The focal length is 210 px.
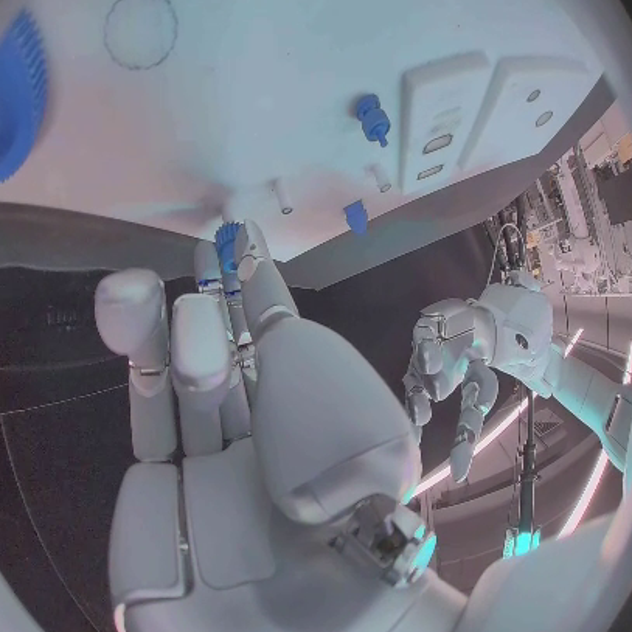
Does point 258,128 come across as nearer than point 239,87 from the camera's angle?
No

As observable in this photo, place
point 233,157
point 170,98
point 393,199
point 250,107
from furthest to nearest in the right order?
point 393,199
point 233,157
point 250,107
point 170,98

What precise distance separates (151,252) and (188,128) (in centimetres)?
10.5

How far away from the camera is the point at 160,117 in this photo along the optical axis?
0.167 ft

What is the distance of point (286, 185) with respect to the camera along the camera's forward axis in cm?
13.2

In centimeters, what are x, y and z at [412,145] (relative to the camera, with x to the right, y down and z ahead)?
(7.0, -9.4, 12.1)

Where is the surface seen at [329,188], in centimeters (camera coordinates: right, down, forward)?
(1.3, -8.1, 15.6)

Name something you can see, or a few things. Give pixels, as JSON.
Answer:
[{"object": "small blue gear", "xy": [229, 238]}]

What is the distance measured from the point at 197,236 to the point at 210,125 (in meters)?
0.089

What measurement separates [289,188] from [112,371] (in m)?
0.674

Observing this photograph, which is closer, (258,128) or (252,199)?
(258,128)

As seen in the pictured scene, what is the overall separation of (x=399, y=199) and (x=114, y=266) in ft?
0.948

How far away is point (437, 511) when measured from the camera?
212.7cm

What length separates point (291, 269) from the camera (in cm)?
34.1

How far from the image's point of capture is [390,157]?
138 mm

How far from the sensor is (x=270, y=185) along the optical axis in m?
0.126

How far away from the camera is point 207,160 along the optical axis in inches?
3.27

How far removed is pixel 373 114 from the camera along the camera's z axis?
0.087 metres
